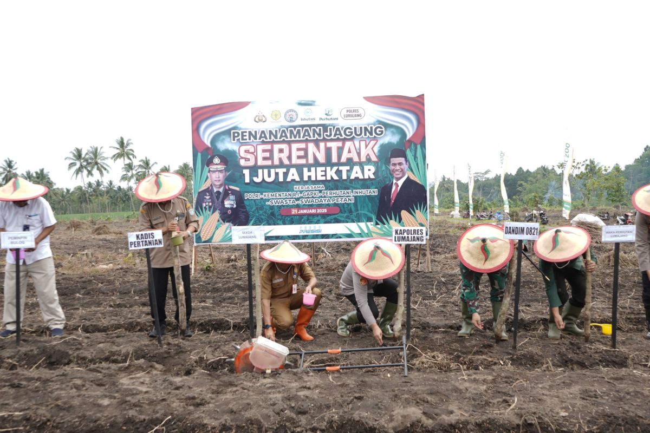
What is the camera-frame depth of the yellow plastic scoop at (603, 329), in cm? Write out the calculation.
Opposite edges: (590, 325), (611, 326)
Actual size parallel to the image plane ≈ 23.0 cm
Apparent size = √((611 - 590)² + (326 - 325)²) = 21 px
Focal length ≈ 440 px
Distance = focal length · actual size / apparent size = 440 · 23.0 / 21 = 481.9 cm
